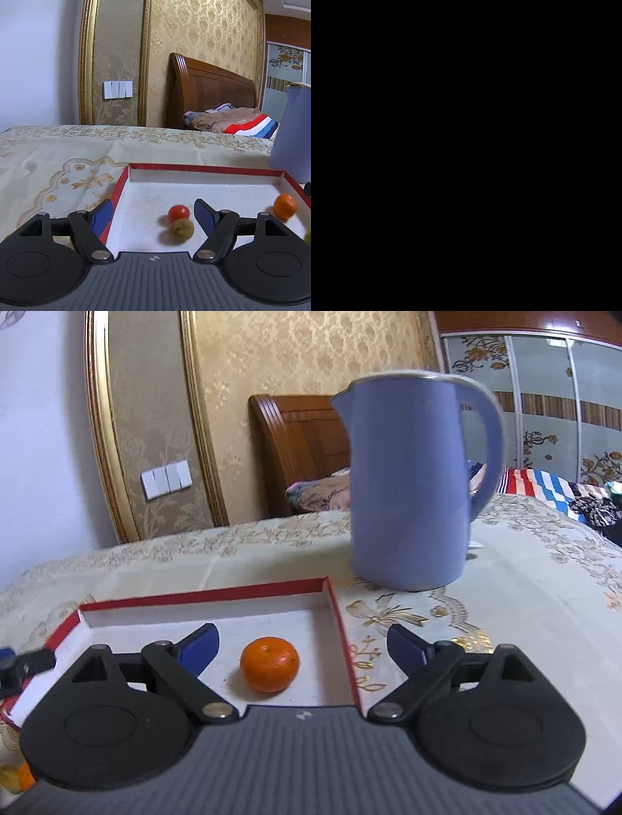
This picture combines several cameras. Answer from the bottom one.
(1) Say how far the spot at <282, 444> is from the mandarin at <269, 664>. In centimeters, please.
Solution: 107.0 cm.
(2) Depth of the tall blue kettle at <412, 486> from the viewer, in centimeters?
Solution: 26.8 cm.
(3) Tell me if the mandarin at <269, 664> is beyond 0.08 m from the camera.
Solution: Yes.
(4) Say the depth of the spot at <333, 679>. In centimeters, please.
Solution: 20.6 cm.
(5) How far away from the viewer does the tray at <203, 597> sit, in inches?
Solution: 11.4 in.
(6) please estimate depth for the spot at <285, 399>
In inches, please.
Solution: 45.5 in.
